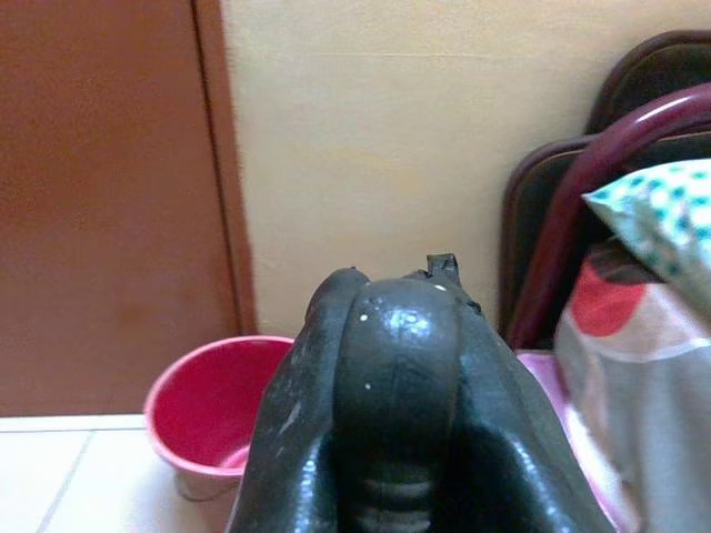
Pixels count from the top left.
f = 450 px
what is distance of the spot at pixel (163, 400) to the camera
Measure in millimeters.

Depth: 685 millimeters.

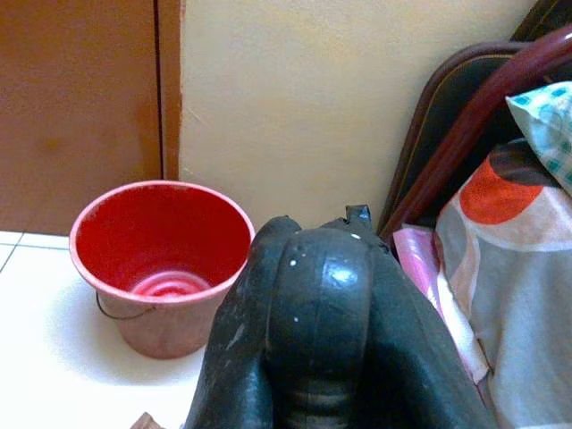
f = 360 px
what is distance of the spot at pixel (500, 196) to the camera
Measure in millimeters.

Depth: 529 millimeters.

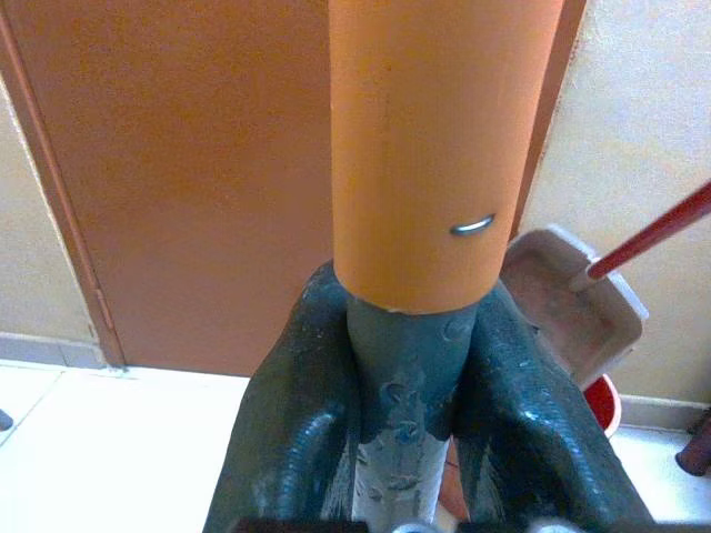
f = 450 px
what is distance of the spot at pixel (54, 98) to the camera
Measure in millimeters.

Depth: 693 millimeters.

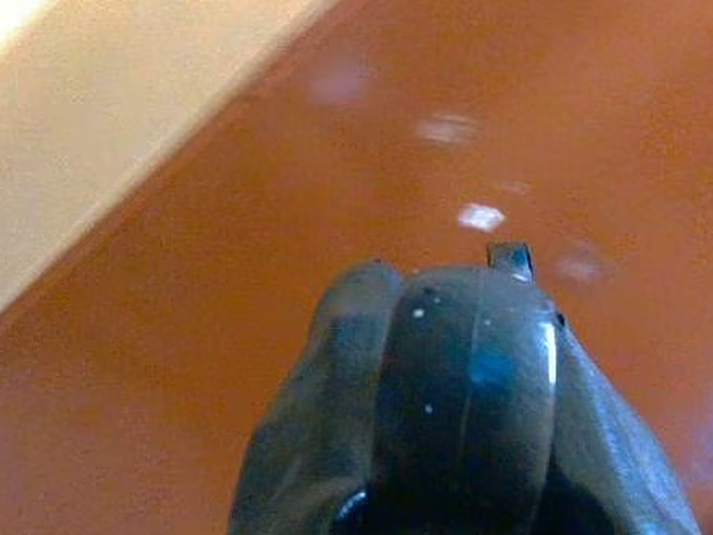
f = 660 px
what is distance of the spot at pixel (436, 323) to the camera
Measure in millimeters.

Depth: 62 millimeters.

